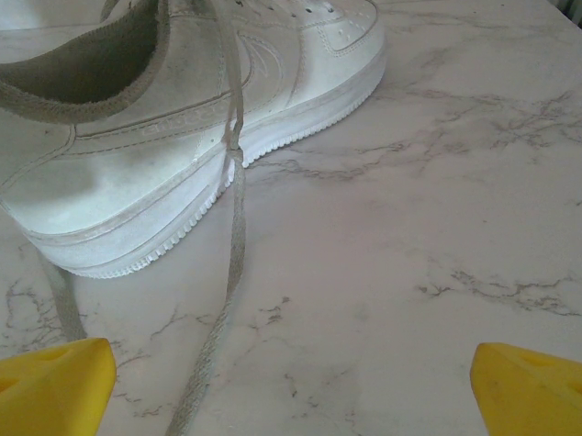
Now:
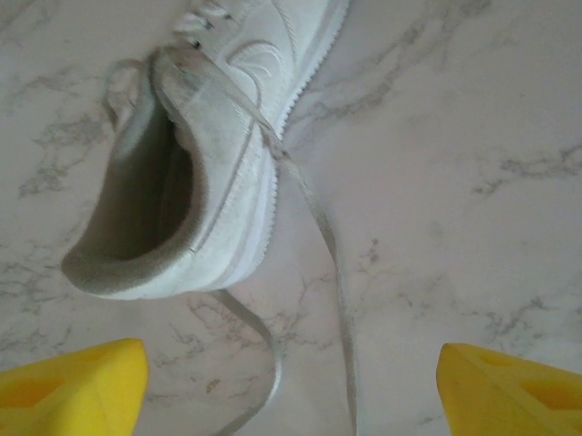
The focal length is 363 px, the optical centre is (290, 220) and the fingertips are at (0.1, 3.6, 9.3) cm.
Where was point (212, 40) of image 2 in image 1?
[236, 10]
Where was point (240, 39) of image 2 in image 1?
[258, 31]
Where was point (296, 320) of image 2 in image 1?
[132, 359]
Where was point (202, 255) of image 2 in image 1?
[81, 153]
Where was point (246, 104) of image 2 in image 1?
[232, 71]
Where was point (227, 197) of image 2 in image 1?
[157, 121]
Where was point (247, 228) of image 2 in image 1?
[153, 199]
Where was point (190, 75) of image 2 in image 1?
[200, 3]
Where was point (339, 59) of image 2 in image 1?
[328, 138]
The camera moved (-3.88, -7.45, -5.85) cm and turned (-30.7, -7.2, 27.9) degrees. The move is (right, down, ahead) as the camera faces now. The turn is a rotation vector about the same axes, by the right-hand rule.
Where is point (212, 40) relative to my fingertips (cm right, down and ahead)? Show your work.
Match in image 1: (236, 10)
Lens distortion: small
Corrected for the turn = (236, 10) rotated by (30.7, 7.2, -27.9) degrees = (48, -297)
Disparity in y = -297 - 40 = -337 px
Pixels from centre = -297 - 220 = -517 px
Depth = (focal length * move down - pixels from centre * move ahead) / disparity = (363 * (-7.45) - (-517) * (-5.85)) / (-337) = (-2704.35 - 3024.45) / (-337) = -5728.8 / (-337) = 17.0 cm
Right of the camera = (x - centre x) * depth / focal length = (212 - 290) * 17.0 / 363 = -3.7 cm
Down from the camera = (y - centre y) * depth / focal length = (40 - 220) * 17.0 / 363 = -8.4 cm
Offset = (right, down, depth) - fingertips = (-3.7, -8.4, 17.0) - (0.1, 3.6, 9.3) = (-3.8, -12.0, 7.7) cm
Would the fingertips close on that exact spot? no
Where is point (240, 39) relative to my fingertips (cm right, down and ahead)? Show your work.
Match in image 1: (258, 31)
Lens distortion: small
Corrected for the turn = (258, 31) rotated by (30.7, 7.2, -27.9) degrees = (99, -277)
Disparity in y = -277 - 39 = -316 px
Pixels from centre = -277 - 220 = -497 px
Depth = (focal length * move down - pixels from centre * move ahead) / disparity = (363 * (-7.45) - (-497) * (-5.85)) / (-316) = (-2704.35 - 2907.45) / (-316) = -5611.8 / (-316) = 17.8 cm
Right of the camera = (x - centre x) * depth / focal length = (240 - 290) * 17.8 / 363 = -2.5 cm
Down from the camera = (y - centre y) * depth / focal length = (39 - 220) * 17.8 / 363 = -8.9 cm
Offset = (right, down, depth) - fingertips = (-2.5, -8.9, 17.8) - (0.1, 3.6, 9.3) = (-2.6, -12.5, 8.5) cm
Would the fingertips close on that exact spot? no
